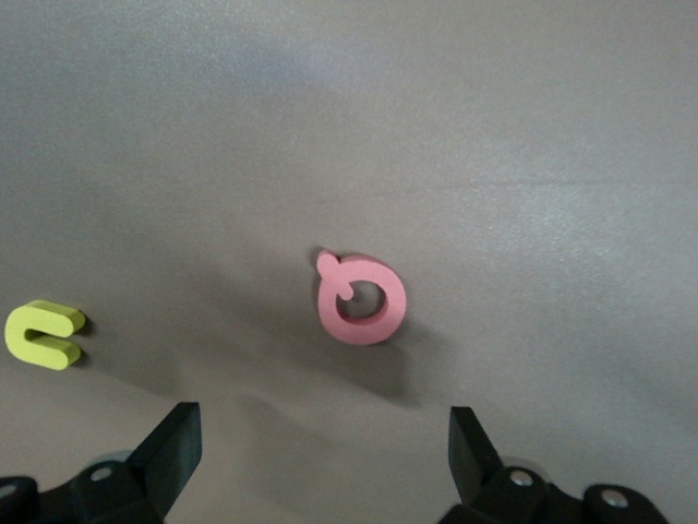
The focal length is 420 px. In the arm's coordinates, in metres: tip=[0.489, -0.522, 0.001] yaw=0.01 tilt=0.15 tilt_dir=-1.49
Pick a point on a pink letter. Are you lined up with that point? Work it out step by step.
Pink letter: at (361, 298)
Going straight down, the gripper lands at: (326, 413)
Gap right in the image: about 0.014 m
Gap up in the image: about 0.050 m
Image right, in the arm's axes = (cos(yaw), sin(yaw)) = (cos(0.01), sin(0.01)) = (1.000, 0.010)
Image up, in the arm's axes = (-sin(yaw), cos(yaw)) = (-0.010, 1.000)
Move = gap right * image right + gap up * image up = 0.014 * (1.000, 0.010) + 0.050 * (-0.010, 1.000) = (0.013, 0.050) m
New position = tip + move = (0.489, -0.522) + (0.013, 0.050) = (0.502, -0.472) m
Length of the move = sqrt(0.013^2 + 0.050^2) = 0.052 m
Lined up (within 0.02 m)? 0.052 >= 0.02, so no
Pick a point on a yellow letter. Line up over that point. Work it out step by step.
Yellow letter: at (45, 333)
Going straight down, the gripper lands at: (326, 413)
Gap right in the image: about -0.110 m
Gap up in the image: about 0.037 m
Image right, in the arm's axes = (cos(yaw), sin(yaw)) = (cos(0.01), sin(0.01)) = (1.000, 0.010)
Image up, in the arm's axes = (-sin(yaw), cos(yaw)) = (-0.010, 1.000)
Move = gap right * image right + gap up * image up = -0.110 * (1.000, 0.010) + 0.037 * (-0.010, 1.000) = (-0.110, 0.036) m
New position = tip + move = (0.489, -0.522) + (-0.110, 0.036) = (0.379, -0.486) m
Length of the move = sqrt((-0.110)^2 + 0.036^2) = 0.116 m
Lined up before the move (within 0.02 m)? 0.116 >= 0.02, so no
